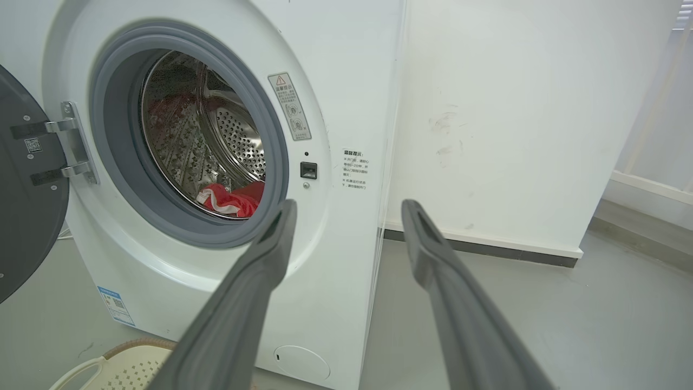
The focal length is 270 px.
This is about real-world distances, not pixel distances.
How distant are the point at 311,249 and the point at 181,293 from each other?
30.8cm

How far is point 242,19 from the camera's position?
0.294 m

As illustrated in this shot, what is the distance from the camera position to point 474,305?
0.066 meters

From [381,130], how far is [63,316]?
3.137 ft

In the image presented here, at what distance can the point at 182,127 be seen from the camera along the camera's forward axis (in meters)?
0.712

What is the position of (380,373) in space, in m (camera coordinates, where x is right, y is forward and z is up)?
(0.080, 0.577, -0.401)

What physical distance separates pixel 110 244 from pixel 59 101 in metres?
0.260

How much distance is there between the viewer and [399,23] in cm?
24.7

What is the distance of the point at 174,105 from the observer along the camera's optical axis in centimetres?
67.1

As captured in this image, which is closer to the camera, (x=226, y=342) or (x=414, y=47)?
(x=226, y=342)

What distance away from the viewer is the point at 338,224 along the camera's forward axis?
353 mm

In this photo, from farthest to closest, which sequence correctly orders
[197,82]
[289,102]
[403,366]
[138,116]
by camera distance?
[197,82] → [403,366] → [138,116] → [289,102]

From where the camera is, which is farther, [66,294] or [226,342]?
[66,294]

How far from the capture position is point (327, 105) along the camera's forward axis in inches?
11.62

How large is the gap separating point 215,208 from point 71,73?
309 millimetres

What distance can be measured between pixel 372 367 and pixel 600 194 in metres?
0.847

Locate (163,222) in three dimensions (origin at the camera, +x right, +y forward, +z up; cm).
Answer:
(-31.7, 46.1, -5.4)

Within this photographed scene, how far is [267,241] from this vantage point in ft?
0.287

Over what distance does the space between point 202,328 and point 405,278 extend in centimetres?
86.2

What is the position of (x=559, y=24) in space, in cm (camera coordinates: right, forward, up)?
(56.3, 66.4, 43.7)

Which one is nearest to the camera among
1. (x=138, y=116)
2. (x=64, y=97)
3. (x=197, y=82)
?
(x=64, y=97)

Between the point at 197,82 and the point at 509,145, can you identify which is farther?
the point at 509,145

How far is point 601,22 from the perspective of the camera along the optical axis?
2.090 ft
